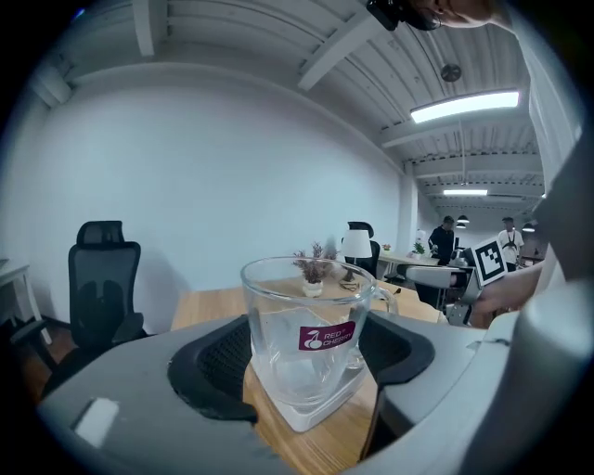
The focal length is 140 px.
> In the actual world, the spot at <289, 343> is how far from the spot at <266, 321>?
2.0 cm.
> How far into the scene is the spot at <205, 319>, counting from the camera?
40.3 cm.
> For this image, determine the depth of the spot at <289, 343>.
7.5 cm.
> What's the extra depth of the spot at <400, 176> beyond the spot at <310, 321>?
253.9 cm.
